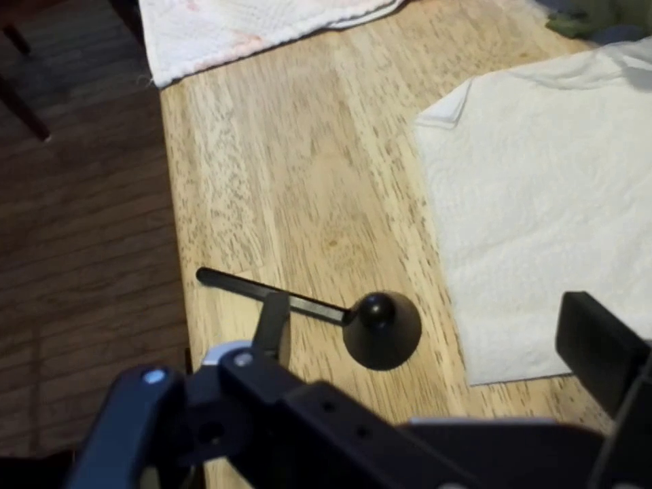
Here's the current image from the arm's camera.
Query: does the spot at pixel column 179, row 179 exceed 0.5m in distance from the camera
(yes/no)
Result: No
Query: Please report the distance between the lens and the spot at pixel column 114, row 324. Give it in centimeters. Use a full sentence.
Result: The depth of the spot at pixel column 114, row 324 is 122cm.
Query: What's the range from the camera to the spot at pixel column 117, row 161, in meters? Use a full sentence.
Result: The distance from the camera to the spot at pixel column 117, row 161 is 1.42m.
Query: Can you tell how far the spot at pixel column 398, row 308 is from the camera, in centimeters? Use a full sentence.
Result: The z-distance from the camera to the spot at pixel column 398, row 308 is 21cm.
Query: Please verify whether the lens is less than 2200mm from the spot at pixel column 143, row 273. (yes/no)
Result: Yes
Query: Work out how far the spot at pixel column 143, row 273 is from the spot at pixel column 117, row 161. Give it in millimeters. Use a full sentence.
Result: distance from the spot at pixel column 143, row 273 to the spot at pixel column 117, row 161 is roughly 370mm
